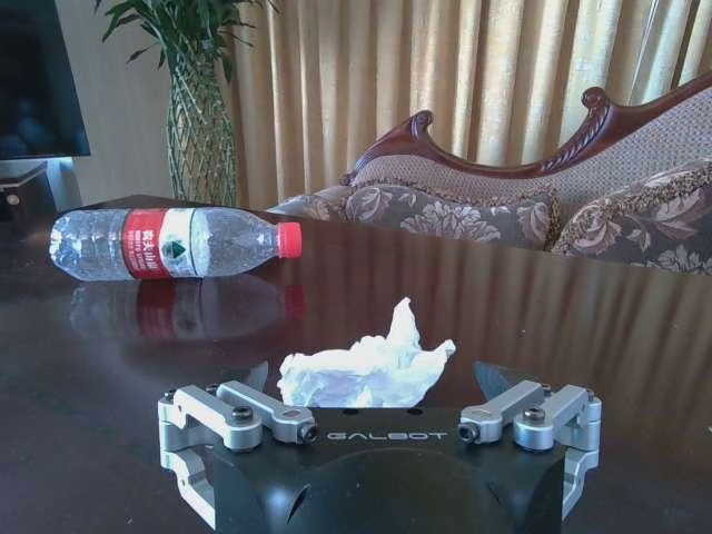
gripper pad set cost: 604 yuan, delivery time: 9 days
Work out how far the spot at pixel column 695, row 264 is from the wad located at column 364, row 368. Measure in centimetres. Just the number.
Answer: 123
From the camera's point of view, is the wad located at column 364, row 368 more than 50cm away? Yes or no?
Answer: no
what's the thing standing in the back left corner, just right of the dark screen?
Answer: It's a green leafy plant with woven, lattice-like stems.
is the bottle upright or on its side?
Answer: lying on its side
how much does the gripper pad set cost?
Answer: 604 yuan
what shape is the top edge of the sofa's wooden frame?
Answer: curved, with scrolled ends
